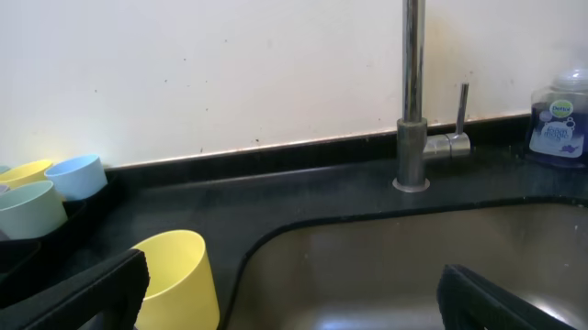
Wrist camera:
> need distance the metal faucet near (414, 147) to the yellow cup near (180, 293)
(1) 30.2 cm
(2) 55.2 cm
1
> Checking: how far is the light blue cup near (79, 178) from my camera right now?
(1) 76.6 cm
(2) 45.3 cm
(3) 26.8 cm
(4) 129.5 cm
2
